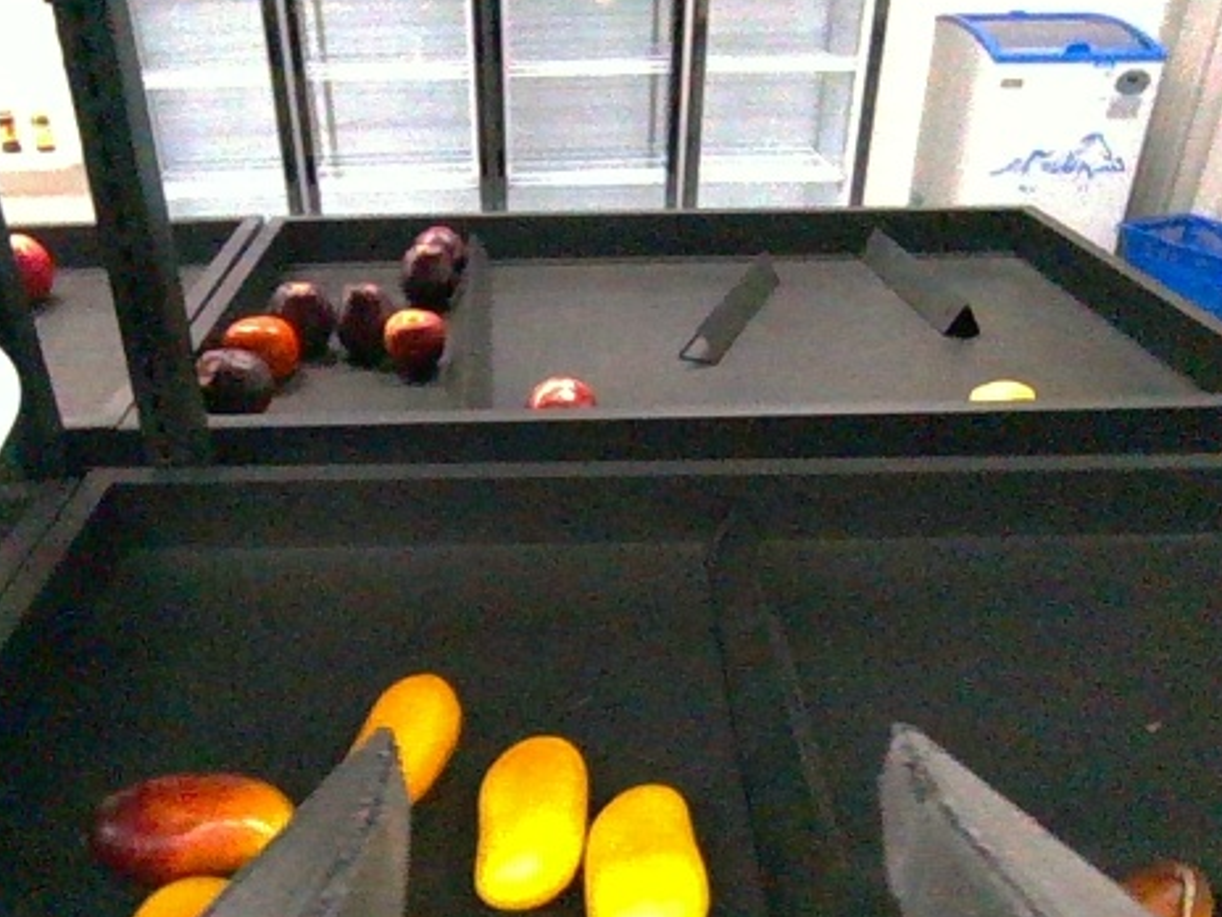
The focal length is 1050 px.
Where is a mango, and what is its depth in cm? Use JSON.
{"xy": [533, 791], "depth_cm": 60.8}
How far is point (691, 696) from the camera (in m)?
0.738
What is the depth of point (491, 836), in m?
0.591
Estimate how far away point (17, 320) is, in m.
0.880
